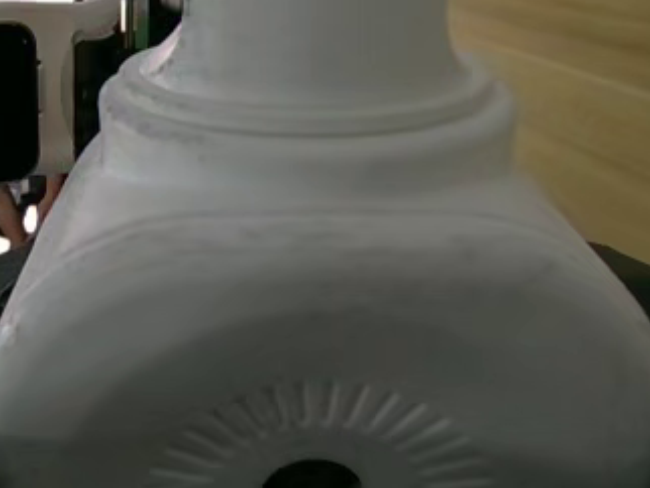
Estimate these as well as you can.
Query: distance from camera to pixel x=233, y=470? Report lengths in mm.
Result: 66 millimeters
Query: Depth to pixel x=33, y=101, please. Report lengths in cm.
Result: 18.0 centimeters
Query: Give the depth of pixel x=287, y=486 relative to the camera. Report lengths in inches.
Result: 2.8 inches
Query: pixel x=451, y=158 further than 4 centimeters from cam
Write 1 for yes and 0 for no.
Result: 1
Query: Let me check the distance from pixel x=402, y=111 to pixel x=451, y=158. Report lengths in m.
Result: 0.006 meters
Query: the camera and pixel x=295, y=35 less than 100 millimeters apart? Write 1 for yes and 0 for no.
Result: 1
